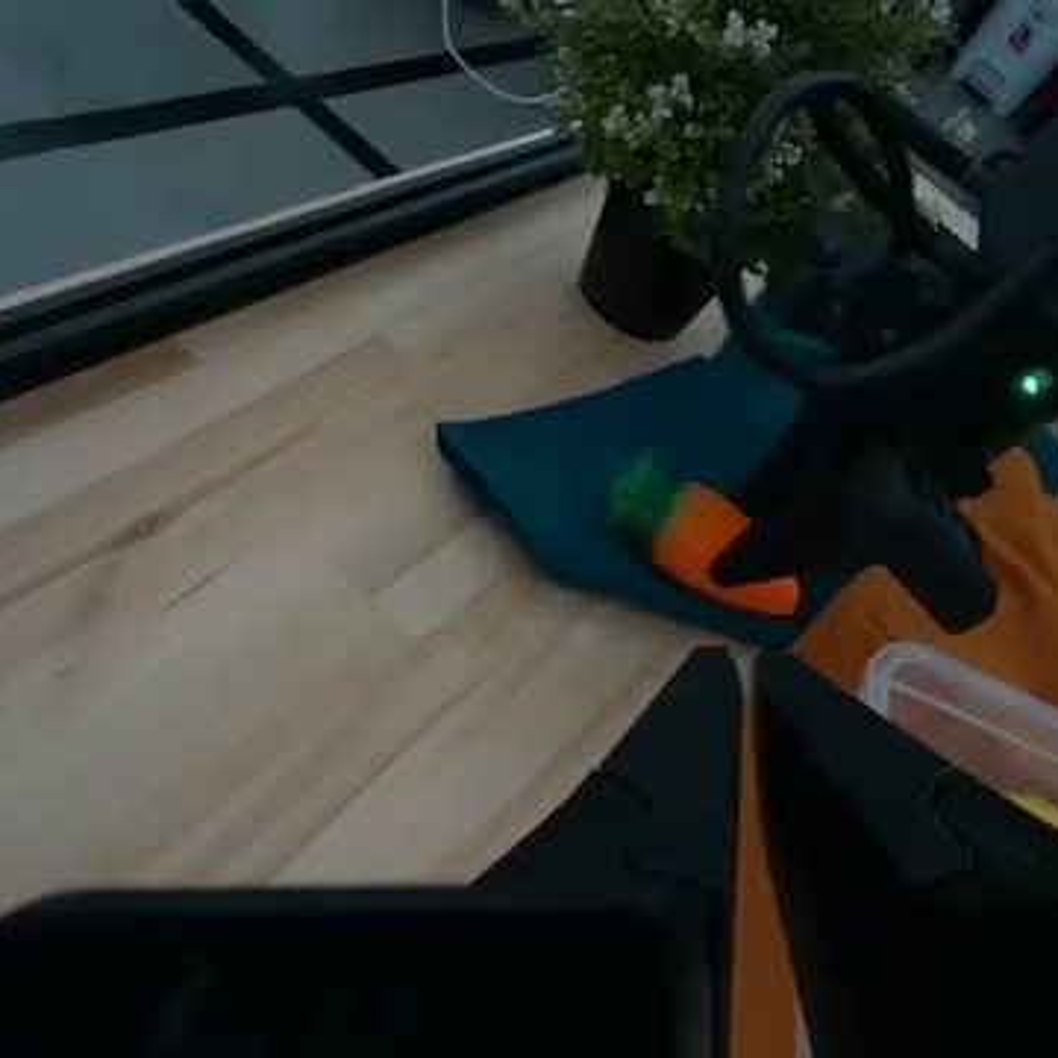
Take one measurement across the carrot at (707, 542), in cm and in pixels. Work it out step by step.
Real span ≈ 3.7 cm
Endpoints: (682, 580), (733, 504)
Span in pixels = √((733 - 682)² + (580 - 504)²) = 92 px
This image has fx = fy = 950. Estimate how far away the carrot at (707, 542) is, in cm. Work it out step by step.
Distance from the camera = focal length · real span / span in pixels = 950 · 3.7 / 92 = 38.2 cm
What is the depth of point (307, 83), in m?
2.127
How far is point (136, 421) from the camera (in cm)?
33.9
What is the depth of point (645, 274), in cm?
48.2
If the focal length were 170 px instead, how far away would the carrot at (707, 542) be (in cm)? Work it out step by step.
Distance from the camera = focal length · real span / span in pixels = 170 · 3.7 / 92 = 6.8 cm
